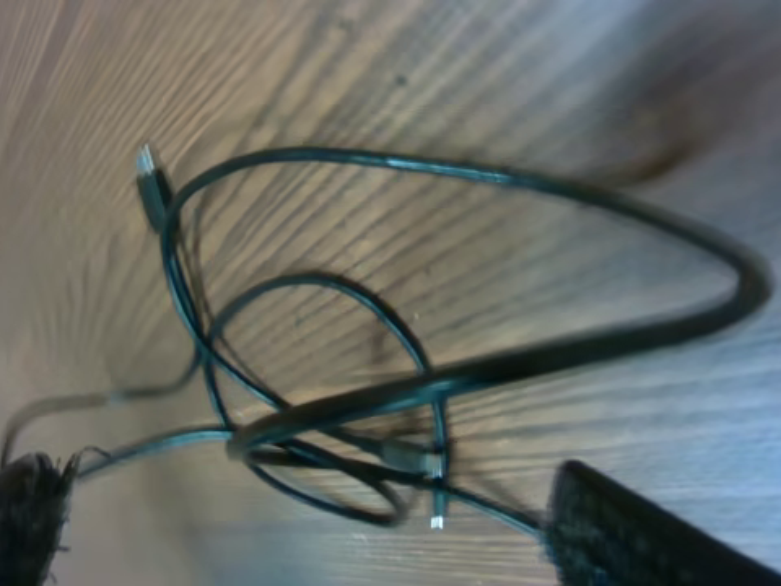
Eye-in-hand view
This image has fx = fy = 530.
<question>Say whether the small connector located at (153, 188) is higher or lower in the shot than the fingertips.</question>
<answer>In the shot, the small connector located at (153, 188) appears higher than the fingertips.</answer>
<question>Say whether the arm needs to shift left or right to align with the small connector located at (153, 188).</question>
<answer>The answer is left.</answer>
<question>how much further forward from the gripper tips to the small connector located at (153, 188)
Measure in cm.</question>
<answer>18.0 cm along the approach axis.</answer>
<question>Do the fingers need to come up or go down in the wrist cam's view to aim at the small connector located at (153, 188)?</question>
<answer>Looks like up.</answer>
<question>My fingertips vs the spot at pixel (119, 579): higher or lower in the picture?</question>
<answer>The fingertips are higher in the picture.</answer>
